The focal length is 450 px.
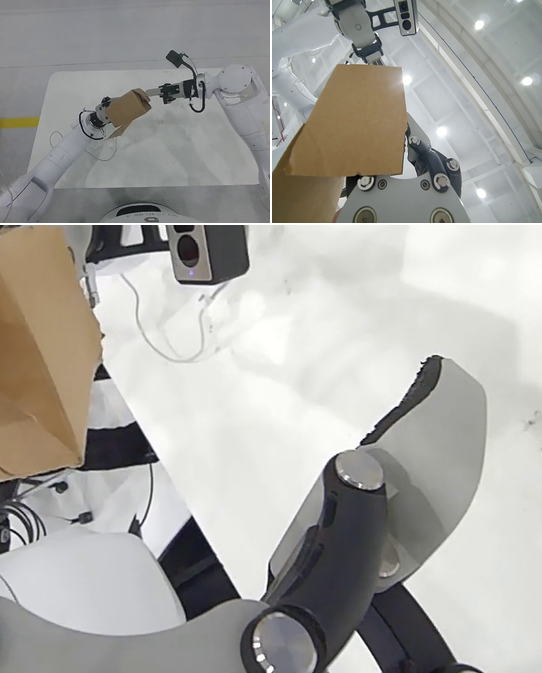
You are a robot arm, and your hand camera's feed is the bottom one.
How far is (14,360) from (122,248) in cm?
16.7

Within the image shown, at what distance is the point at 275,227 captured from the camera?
0.357 metres

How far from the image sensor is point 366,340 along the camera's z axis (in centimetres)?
33.6

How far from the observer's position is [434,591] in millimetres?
347

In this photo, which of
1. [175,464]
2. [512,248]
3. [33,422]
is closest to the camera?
[33,422]

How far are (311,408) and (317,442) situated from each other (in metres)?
0.026

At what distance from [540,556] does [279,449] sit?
182 millimetres

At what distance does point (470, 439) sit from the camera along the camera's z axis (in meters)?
0.091

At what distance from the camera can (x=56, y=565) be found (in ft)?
1.590

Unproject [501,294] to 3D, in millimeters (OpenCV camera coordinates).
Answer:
(130, -86, 280)

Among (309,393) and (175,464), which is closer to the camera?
(309,393)

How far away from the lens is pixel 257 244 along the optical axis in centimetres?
37.2

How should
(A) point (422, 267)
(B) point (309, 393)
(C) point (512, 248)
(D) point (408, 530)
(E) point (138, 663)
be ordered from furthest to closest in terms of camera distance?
(B) point (309, 393) → (A) point (422, 267) → (C) point (512, 248) → (D) point (408, 530) → (E) point (138, 663)

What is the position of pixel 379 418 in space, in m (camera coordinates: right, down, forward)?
(0.070, -0.021, 0.344)

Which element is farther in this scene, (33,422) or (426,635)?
(33,422)

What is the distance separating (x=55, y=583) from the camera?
47.0 centimetres

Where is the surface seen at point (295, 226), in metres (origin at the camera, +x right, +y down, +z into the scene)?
(0.022, -0.172, 0.347)

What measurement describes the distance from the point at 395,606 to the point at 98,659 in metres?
0.060

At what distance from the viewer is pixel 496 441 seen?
30.3cm

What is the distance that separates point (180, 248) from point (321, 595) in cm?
20.8

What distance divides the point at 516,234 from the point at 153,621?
48.0 cm

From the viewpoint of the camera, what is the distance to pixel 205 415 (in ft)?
1.487

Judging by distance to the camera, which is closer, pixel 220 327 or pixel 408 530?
pixel 408 530
